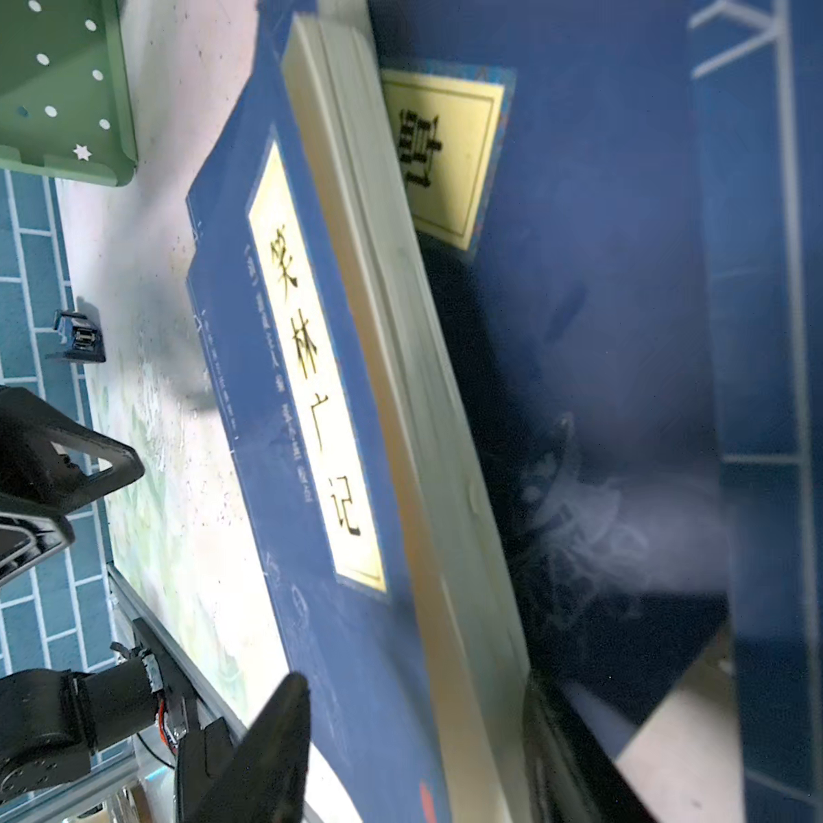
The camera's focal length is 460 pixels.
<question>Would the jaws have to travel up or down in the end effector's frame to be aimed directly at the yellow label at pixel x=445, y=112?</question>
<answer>up</answer>
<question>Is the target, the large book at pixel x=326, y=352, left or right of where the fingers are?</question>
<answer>left</answer>
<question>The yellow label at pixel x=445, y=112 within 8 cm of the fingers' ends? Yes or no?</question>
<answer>no</answer>
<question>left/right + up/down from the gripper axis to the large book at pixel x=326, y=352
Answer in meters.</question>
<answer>0.019 m to the left and 0.052 m up</answer>
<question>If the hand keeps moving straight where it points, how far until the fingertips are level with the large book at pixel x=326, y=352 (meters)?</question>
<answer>approximately 0.050 m</answer>
